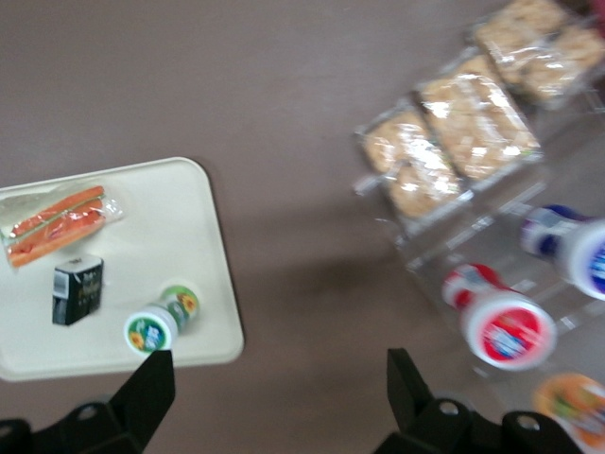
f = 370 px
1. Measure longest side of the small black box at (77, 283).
Approx. 7.5 cm.
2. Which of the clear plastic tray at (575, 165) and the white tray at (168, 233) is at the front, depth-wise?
The clear plastic tray.
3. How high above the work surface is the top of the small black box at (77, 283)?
Approx. 5.7 cm.
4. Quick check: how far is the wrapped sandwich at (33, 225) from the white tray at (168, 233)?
Approx. 13.7 cm.
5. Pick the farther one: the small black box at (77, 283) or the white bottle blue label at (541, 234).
The small black box.
